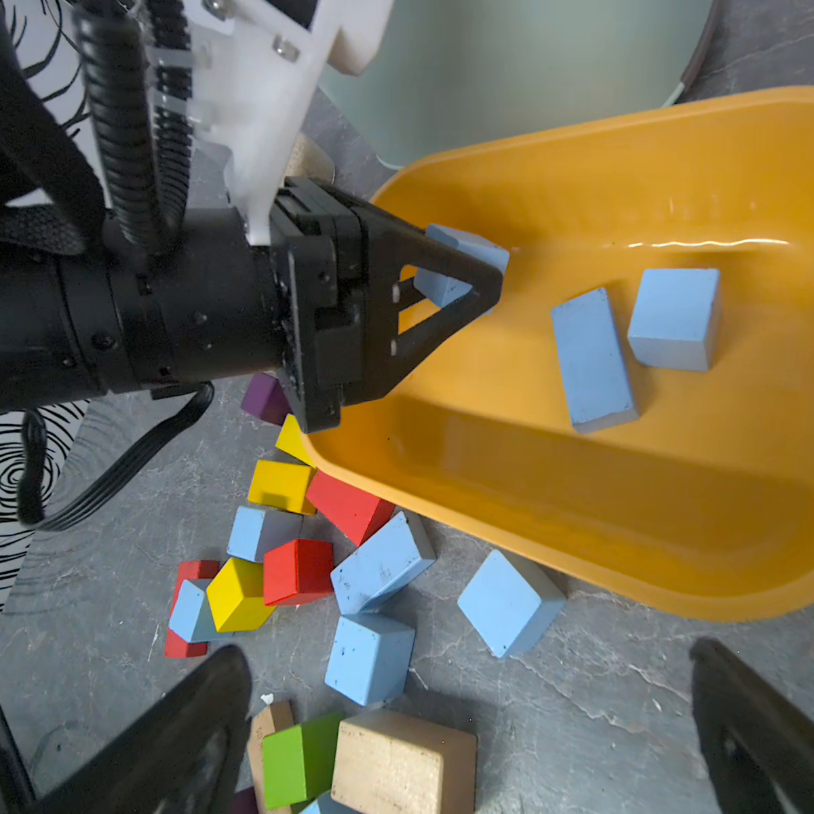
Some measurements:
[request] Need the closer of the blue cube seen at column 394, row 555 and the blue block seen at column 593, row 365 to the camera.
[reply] The blue block
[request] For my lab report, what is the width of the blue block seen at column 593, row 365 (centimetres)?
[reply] 2.8 centimetres
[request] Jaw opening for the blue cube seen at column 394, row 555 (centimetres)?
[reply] 3.2 centimetres
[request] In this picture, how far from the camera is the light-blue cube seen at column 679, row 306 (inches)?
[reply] 7.2 inches
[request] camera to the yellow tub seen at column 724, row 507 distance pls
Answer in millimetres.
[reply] 181 millimetres
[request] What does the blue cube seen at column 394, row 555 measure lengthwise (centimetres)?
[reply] 6.4 centimetres
